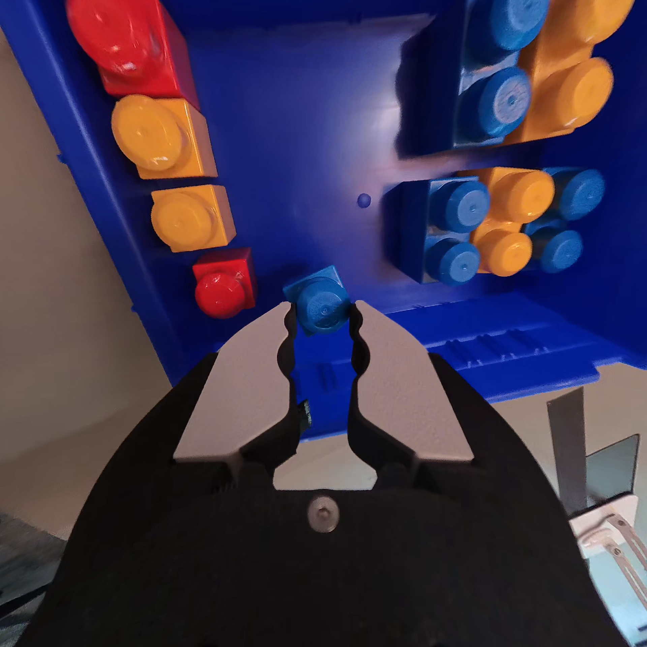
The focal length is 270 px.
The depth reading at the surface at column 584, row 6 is 11.7 centimeters.
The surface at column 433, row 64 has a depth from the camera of 15.3 centimeters.
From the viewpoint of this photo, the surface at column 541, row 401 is 33.7 centimeters away.
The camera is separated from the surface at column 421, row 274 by 18.1 centimeters.
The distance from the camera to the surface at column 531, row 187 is 14.5 centimeters.
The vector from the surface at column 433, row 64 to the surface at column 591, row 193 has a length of 11.4 centimeters.
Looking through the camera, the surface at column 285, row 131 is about 16.7 centimeters away.
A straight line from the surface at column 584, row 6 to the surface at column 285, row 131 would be 14.5 centimeters long.
